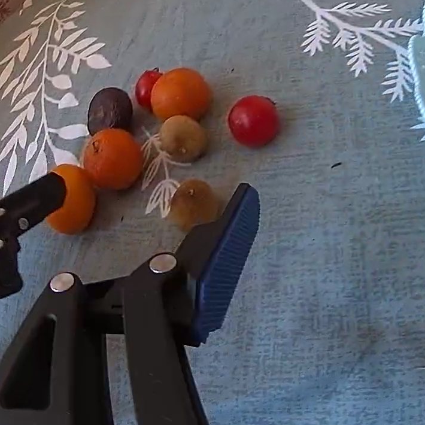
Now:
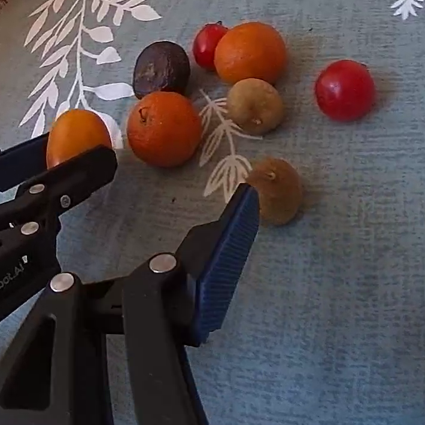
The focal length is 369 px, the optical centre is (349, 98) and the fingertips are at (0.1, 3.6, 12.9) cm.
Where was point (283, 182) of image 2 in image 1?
[199, 197]
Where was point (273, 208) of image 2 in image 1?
[192, 219]
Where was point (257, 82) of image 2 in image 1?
[182, 118]
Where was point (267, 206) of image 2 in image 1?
[187, 217]
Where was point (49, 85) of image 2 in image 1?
[19, 128]
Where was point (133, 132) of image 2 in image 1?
[88, 161]
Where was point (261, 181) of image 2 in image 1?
[183, 196]
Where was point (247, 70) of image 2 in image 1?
[175, 108]
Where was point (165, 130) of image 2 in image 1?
[113, 159]
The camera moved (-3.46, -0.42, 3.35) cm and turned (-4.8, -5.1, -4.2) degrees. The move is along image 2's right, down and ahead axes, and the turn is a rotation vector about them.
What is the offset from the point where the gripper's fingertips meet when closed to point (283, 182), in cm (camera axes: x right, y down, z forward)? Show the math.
In image 1: (199, 197)
Lens distortion: too large to triangulate
Depth ≈ 14.1 cm
Right of the camera = (x − centre x) × depth / focal length = (283 − 349) × 14.1 / 369 = -2.5 cm
Down from the camera = (y − centre y) × depth / focal length = (182 − 98) × 14.1 / 369 = 3.2 cm
From the fingertips = (right, down, depth) − fingertips = (-2.5, 3.2, 14.1) − (0.1, 3.6, 12.9) = (-2.6, -0.4, 1.2) cm
Between the fingers? maybe
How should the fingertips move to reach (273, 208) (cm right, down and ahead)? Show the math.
In image 1: (192, 219)
Lens distortion: too large to triangulate
Depth ≈ 13.7 cm
Right of the camera ≈ -3.0 cm
Down from the camera ≈ 4.3 cm
From the fingertips = (right, down, depth) − fingertips = (-3.0, 4.3, 13.7) − (0.1, 3.6, 12.9) = (-3.1, 0.7, 0.8) cm
Between the fingers? maybe
